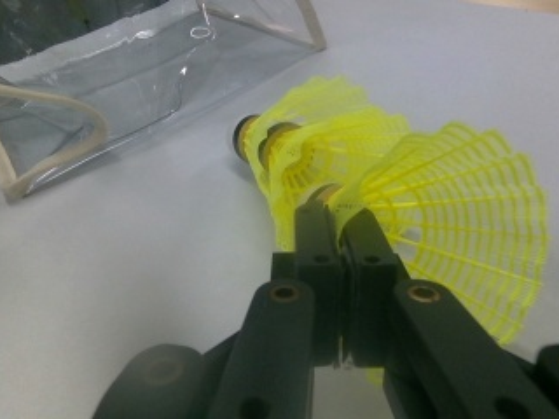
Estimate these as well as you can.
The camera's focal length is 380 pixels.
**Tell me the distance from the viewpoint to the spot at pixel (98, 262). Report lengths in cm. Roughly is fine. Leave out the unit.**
19

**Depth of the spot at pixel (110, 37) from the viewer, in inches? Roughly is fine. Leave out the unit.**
17

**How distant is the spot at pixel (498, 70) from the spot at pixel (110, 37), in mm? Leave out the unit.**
393

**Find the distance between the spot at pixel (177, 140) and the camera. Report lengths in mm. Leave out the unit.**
249

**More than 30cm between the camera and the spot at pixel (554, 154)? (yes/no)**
no

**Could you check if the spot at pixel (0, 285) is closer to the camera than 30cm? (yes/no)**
yes

